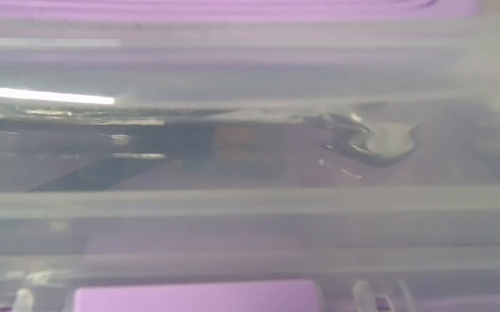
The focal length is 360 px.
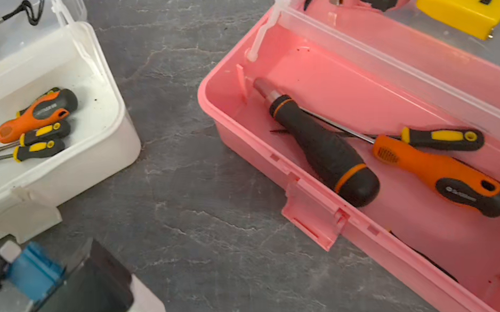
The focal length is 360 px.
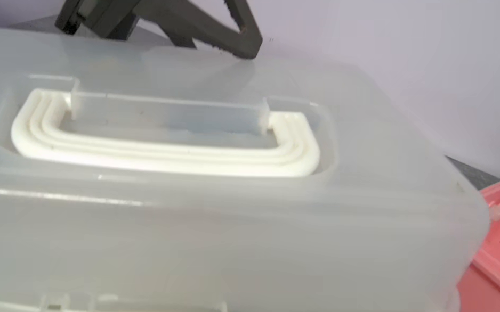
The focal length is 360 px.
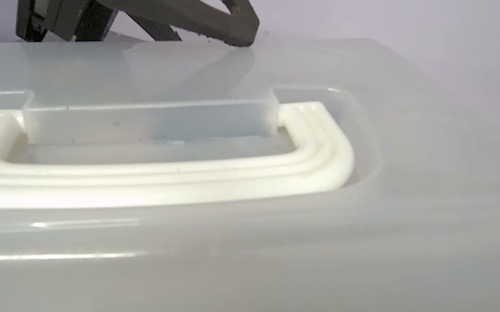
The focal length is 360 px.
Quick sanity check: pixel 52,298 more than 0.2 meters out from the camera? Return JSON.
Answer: {"result": false}
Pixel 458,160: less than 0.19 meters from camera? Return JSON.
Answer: {"result": true}
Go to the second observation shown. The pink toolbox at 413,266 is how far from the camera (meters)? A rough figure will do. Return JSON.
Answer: {"result_m": 0.25}
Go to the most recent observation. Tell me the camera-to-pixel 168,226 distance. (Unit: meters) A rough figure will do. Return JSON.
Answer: {"result_m": 0.09}
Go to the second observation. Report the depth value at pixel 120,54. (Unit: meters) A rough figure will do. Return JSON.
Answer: {"result_m": 0.44}
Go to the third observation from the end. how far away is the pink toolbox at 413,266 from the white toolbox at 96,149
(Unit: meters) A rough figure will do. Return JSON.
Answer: {"result_m": 0.26}
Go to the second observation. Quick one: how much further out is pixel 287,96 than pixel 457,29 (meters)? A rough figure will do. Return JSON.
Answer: {"result_m": 0.05}
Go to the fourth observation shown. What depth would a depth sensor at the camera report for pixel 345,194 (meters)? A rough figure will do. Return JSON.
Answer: {"result_m": 0.10}
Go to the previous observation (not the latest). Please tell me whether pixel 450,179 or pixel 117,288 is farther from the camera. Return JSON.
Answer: {"result": "pixel 450,179"}
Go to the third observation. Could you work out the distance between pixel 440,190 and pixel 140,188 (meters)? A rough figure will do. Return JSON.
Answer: {"result_m": 0.11}
